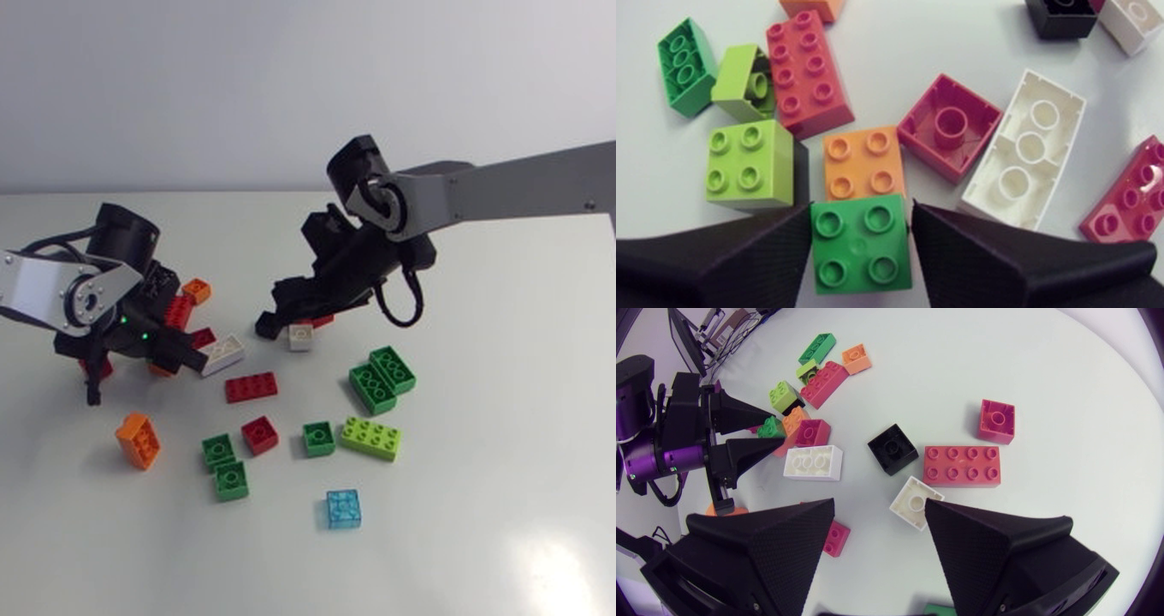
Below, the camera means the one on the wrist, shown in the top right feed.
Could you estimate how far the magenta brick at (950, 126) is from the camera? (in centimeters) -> about 13 cm
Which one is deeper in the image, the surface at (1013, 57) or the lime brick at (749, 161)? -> the surface at (1013, 57)
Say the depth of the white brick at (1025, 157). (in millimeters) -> about 119 mm
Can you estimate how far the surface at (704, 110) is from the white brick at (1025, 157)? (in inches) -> about 7 in
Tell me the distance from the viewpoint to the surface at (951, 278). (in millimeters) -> about 69 mm
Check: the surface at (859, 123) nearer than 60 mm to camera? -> no
